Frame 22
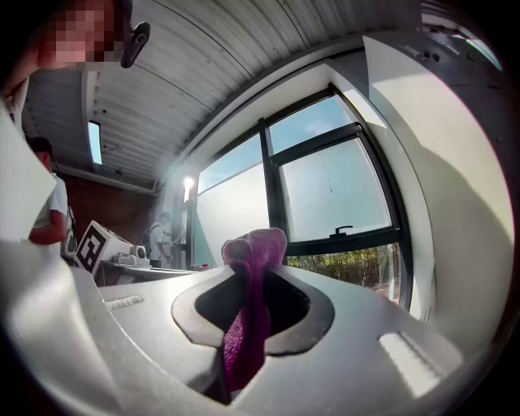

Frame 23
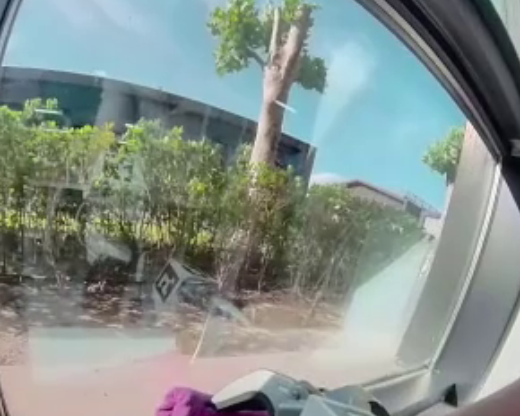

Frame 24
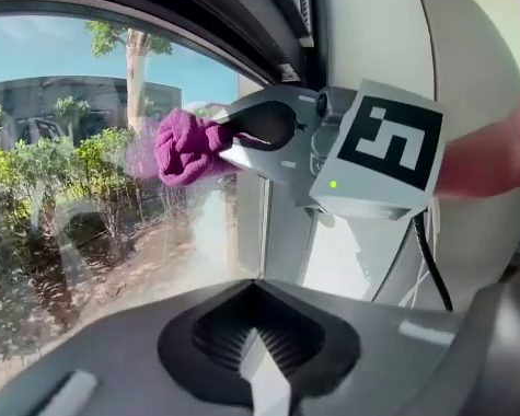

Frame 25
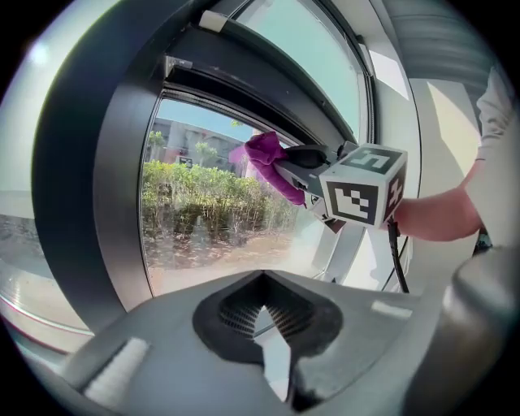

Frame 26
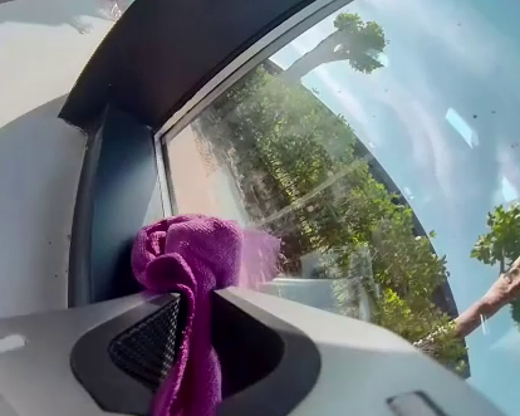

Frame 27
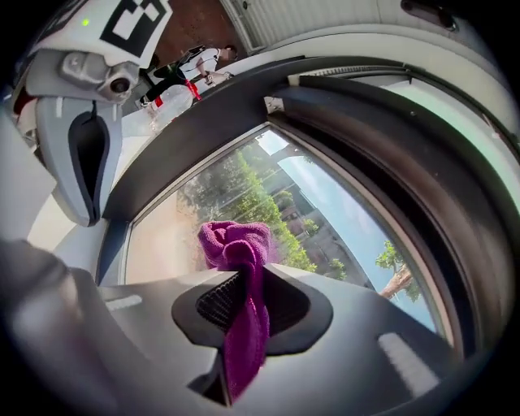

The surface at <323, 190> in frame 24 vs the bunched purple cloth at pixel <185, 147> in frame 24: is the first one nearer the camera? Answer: yes
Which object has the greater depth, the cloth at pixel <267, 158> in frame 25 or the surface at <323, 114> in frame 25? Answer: The surface at <323, 114> in frame 25 is farther.
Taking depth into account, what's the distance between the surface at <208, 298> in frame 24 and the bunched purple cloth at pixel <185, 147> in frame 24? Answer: The distance is about 0.12 m.
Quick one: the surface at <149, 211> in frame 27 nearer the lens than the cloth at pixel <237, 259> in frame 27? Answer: no
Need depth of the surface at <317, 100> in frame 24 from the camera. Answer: 0.12 m from the camera.
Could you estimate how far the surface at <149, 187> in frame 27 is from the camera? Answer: About 0.29 m from the camera.
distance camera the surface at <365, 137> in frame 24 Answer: 0.09 m or so.
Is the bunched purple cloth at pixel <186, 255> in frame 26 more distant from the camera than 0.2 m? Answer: no
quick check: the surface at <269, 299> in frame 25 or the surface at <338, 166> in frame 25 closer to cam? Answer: the surface at <269, 299> in frame 25
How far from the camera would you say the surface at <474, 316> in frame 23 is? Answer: Approximately 0.55 m.
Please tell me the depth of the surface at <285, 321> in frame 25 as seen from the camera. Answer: About 0.07 m.
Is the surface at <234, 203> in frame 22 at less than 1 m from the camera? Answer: no
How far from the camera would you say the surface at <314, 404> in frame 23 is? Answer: The depth is 0.14 m.
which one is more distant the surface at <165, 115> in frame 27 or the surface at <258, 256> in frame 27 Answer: The surface at <165, 115> in frame 27 is the farther one.
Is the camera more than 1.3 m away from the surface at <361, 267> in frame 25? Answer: no
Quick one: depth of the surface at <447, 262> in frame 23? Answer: I'd say 0.69 m.
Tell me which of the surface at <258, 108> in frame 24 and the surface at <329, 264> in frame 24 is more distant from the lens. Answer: The surface at <329, 264> in frame 24, I'd say.
